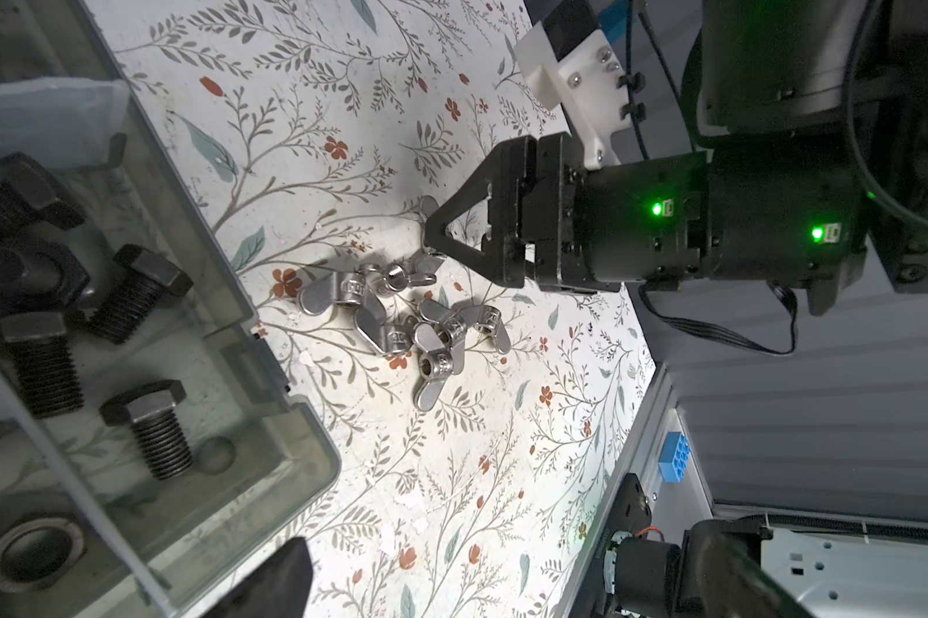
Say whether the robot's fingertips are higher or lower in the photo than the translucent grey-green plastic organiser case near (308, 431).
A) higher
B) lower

B) lower

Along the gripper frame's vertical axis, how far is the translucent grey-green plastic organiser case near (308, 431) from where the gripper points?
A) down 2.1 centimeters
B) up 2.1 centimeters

A) down 2.1 centimeters

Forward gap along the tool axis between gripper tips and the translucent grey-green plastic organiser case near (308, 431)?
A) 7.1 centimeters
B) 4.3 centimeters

A) 7.1 centimeters

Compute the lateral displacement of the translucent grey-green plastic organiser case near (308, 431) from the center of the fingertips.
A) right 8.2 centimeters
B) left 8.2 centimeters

B) left 8.2 centimeters

